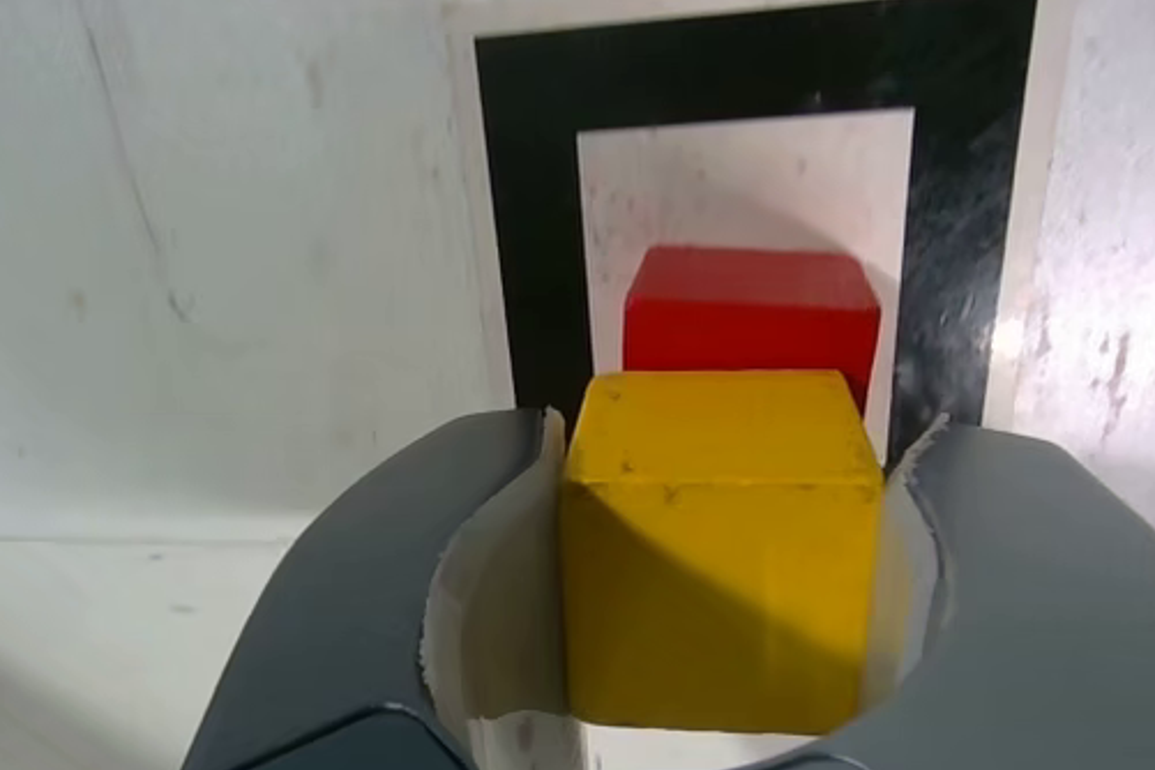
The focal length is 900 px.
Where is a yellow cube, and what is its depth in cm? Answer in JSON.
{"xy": [722, 492], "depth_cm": 10.7}
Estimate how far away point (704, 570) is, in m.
0.110
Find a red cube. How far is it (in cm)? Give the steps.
Position in the image: (706, 307)
Opposite edges: (629, 293), (877, 337)
Size in the image = √((877 − 629)² + (337 − 293)²) = 252 px
True size ≈ 4.0 cm
Distance = focal length × true size ÷ size in the image = 900 × 4.0 ÷ 252 = 14.3 cm
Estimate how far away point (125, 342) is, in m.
0.211
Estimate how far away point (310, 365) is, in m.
0.206
